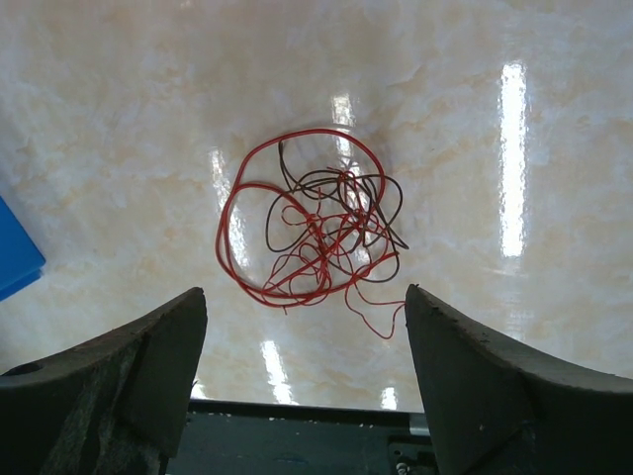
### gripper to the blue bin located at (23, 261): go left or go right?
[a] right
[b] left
[b]

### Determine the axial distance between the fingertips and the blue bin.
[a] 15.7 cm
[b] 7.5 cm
[a]

